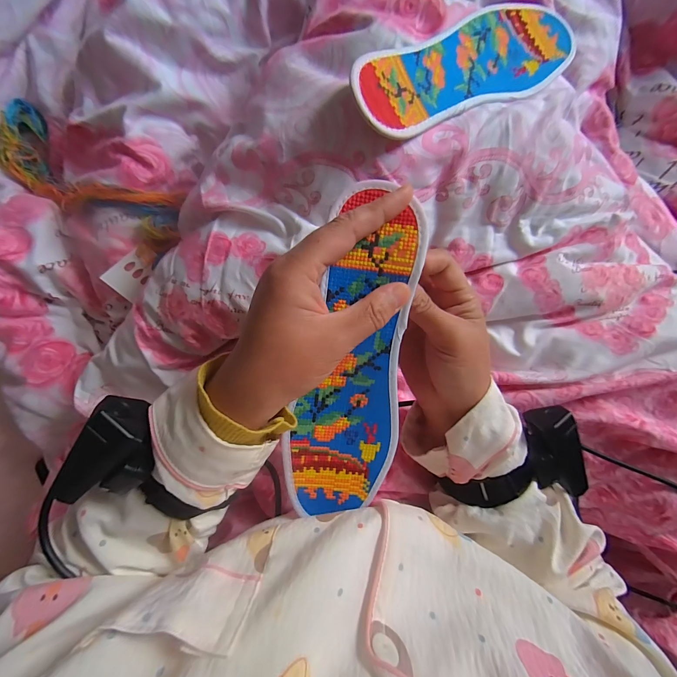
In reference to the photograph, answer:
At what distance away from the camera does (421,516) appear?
23.4 centimetres

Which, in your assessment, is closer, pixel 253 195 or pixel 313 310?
pixel 313 310

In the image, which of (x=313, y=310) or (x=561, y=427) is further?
(x=561, y=427)

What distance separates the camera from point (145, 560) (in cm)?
22.2

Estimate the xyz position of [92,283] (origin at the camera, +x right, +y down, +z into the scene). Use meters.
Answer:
(-0.318, -0.071, 0.419)

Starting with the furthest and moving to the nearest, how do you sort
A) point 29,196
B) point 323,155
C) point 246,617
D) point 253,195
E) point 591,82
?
point 29,196 → point 591,82 → point 253,195 → point 323,155 → point 246,617

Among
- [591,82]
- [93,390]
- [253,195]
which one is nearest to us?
[253,195]

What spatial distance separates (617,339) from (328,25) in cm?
38.8

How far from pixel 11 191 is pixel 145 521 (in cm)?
48.6

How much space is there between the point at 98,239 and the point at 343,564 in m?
0.42

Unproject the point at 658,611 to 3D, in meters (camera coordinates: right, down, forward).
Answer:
(0.385, 0.329, 0.390)

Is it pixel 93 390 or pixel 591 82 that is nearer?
pixel 93 390

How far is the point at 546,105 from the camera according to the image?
0.914 ft

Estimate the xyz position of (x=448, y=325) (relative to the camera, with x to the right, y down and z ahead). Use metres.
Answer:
(0.076, -0.009, 0.222)

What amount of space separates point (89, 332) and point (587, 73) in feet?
2.27

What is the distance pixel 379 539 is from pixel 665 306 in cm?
36.0

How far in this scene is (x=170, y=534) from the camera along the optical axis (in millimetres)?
221

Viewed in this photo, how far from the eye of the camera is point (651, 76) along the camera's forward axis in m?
0.41

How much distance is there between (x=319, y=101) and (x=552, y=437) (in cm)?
31.3

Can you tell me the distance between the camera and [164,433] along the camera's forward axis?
19.1 cm

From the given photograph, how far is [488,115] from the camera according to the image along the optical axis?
0.26 metres

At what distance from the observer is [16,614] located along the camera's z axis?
0.18 m

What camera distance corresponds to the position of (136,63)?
1.153 feet
